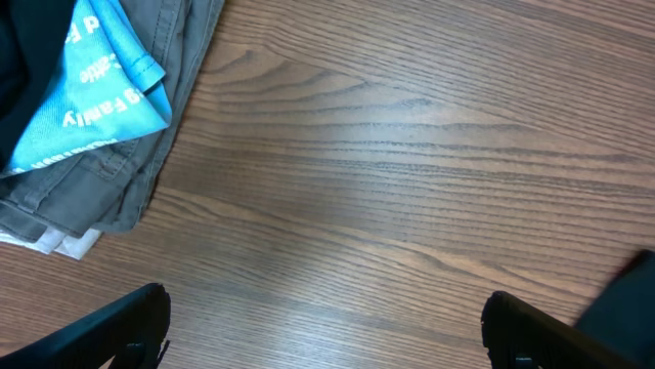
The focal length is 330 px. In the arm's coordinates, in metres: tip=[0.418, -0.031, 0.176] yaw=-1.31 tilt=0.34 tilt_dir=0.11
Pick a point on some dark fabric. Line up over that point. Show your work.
Dark fabric: at (35, 19)
Where the gripper would land: (315, 199)
Gap right in the picture ~ -0.143 m
Gap up in the picture ~ 0.105 m
Picture right, in the arm's axes = (cos(yaw), sin(yaw)) = (cos(-1.31), sin(-1.31)) = (0.258, -0.966)
Picture up, in the arm's axes = (-sin(yaw), cos(yaw)) = (0.966, 0.258)
Move = gap right * picture right + gap up * picture up = -0.143 * (0.258, -0.966) + 0.105 * (0.966, 0.258) = (0.065, 0.165) m
Goal = tip + move = (0.418, -0.031) + (0.065, 0.165) = (0.483, 0.134) m
Distance to move = sqrt(0.065**2 + 0.165**2) = 0.177 m
Lined up to begin with (within 0.02 m)? 0.177 >= 0.02, so no
